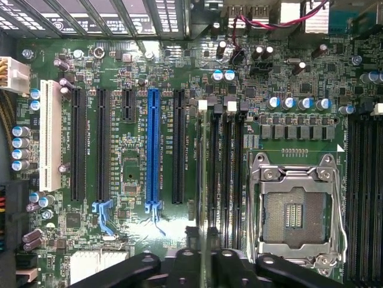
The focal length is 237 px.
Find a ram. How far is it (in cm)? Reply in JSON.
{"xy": [203, 179], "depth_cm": 19.3}
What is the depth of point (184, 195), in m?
0.19
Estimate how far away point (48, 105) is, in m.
0.18
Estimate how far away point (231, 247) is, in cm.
19.3
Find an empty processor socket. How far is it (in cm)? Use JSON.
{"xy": [294, 210], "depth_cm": 19.3}
